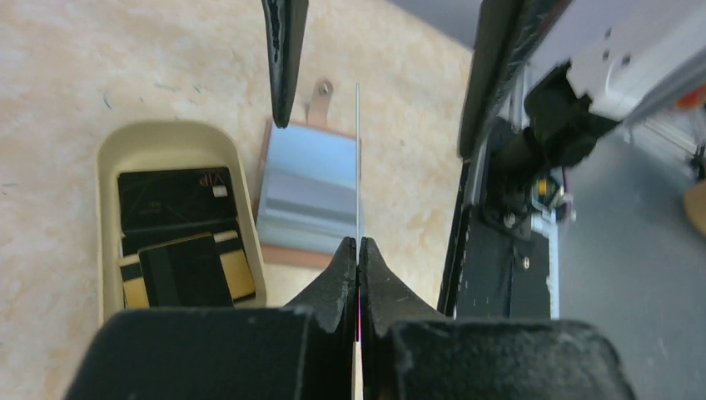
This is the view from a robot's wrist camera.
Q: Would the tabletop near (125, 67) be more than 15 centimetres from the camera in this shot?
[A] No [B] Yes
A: [B]
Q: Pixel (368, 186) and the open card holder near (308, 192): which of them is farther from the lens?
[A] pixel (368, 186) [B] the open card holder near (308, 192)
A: [A]
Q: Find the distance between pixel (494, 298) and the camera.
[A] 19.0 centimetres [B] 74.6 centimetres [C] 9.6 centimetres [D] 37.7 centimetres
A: [D]
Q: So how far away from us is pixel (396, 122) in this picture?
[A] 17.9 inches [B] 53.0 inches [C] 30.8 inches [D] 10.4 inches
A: [A]
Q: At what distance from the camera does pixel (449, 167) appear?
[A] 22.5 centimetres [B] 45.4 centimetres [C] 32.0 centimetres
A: [B]
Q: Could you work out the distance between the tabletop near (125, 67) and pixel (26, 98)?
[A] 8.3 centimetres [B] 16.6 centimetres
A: [A]
